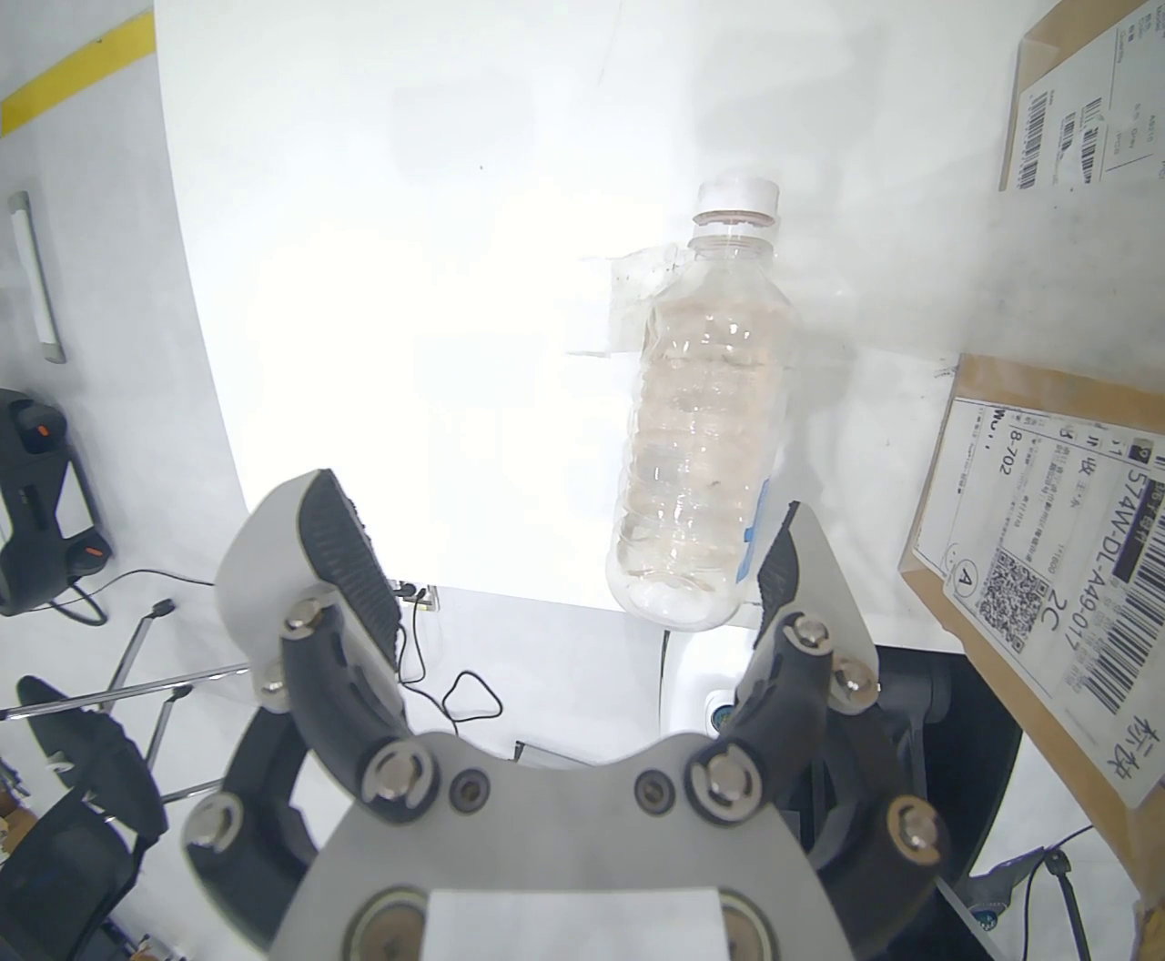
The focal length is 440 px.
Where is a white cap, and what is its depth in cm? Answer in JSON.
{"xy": [738, 197], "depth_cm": 14.6}
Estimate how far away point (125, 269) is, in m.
1.013
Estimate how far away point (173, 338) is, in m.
1.037
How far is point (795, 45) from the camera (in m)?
0.160
